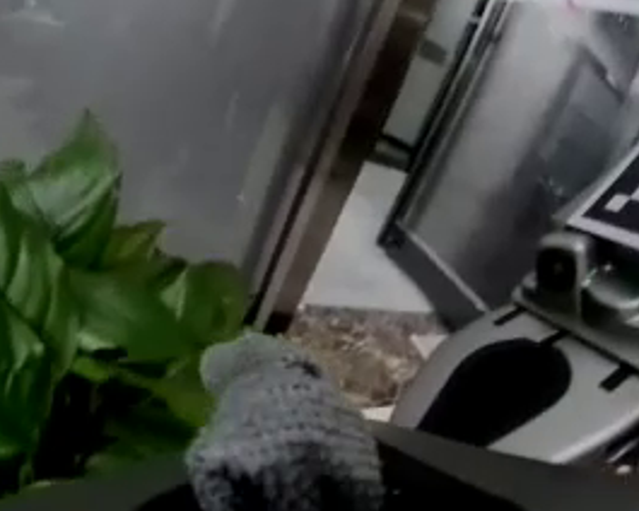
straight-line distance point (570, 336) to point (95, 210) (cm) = 26.3
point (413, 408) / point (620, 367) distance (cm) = 7.7
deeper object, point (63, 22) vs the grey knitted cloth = point (63, 22)
